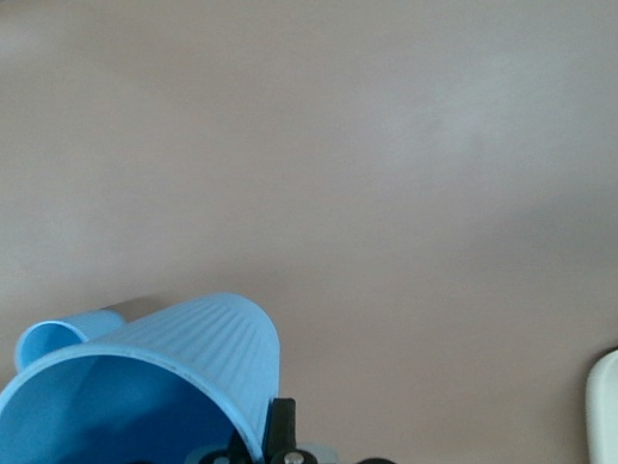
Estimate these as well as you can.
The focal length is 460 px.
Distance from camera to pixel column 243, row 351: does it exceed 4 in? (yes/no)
Yes.

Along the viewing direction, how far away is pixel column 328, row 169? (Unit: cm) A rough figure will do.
Close to 53 cm.

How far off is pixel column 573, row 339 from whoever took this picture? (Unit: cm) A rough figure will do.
Around 53 cm.

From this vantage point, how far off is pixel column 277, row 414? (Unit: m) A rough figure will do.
I'd say 0.14 m.

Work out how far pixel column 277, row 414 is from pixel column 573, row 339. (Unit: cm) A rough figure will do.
50 cm or so.

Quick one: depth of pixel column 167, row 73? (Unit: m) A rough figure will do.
Roughly 0.53 m.

